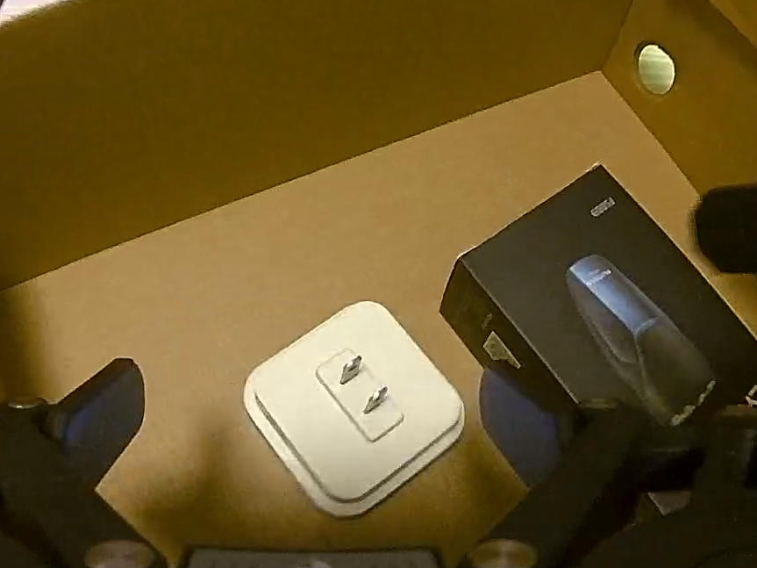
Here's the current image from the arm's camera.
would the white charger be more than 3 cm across yep
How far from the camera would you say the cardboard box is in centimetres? 19.5 cm
